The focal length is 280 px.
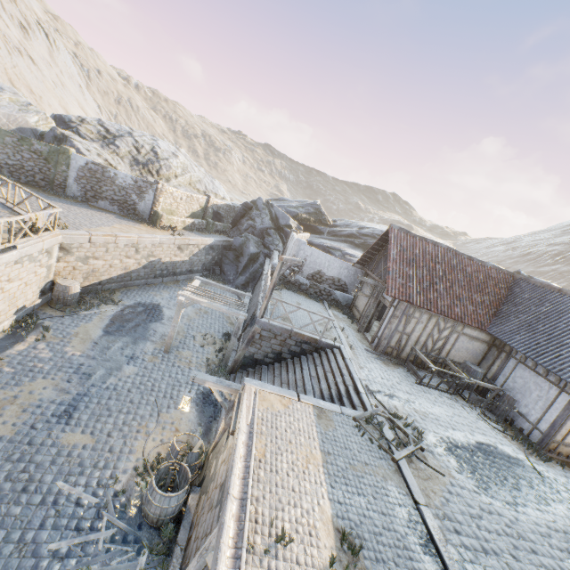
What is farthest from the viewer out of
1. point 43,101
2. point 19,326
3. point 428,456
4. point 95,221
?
point 43,101

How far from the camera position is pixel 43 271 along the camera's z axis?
12.8m

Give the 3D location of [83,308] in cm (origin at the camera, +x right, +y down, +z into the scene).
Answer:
(-1000, 117, 1412)

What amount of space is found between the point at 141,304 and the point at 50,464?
10241 mm

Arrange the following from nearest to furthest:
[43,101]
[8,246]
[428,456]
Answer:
1. [428,456]
2. [8,246]
3. [43,101]

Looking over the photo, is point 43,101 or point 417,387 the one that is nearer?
point 417,387

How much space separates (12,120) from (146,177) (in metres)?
9.13

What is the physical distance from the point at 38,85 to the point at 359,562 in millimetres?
67296

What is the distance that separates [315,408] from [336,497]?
2583 mm

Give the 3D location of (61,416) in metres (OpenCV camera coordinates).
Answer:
(-6.89, 4.04, 8.77)

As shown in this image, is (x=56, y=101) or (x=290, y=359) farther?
(x=56, y=101)

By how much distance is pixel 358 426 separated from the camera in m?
8.15

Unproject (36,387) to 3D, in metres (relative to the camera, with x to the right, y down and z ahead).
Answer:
(-8.15, 3.38, 9.36)

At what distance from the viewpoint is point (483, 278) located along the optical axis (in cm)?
1527

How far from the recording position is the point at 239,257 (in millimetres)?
26156

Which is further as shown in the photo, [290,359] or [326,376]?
[290,359]

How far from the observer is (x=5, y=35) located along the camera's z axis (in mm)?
42750

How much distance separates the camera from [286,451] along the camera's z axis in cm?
648

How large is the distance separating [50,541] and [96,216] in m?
17.1

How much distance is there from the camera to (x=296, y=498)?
218 inches

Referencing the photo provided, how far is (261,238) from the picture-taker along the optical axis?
27219 millimetres

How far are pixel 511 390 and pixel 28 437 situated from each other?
17609mm

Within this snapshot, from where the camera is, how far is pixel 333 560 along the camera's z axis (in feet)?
15.1
